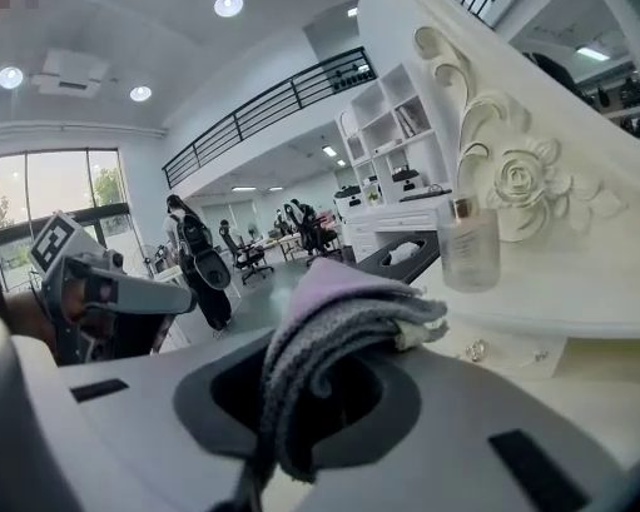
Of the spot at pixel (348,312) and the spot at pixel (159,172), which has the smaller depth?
the spot at pixel (348,312)
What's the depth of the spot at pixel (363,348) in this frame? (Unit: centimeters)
8cm
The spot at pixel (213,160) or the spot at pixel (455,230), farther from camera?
the spot at pixel (213,160)
